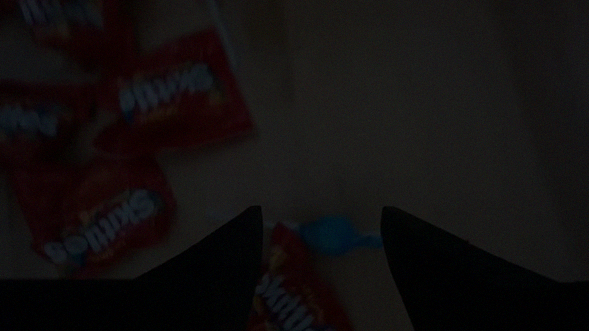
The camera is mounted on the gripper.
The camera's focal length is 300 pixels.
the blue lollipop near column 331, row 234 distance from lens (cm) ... 14.1
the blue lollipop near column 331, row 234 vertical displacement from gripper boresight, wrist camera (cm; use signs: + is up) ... -2.4
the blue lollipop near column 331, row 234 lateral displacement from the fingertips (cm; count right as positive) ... 0.6
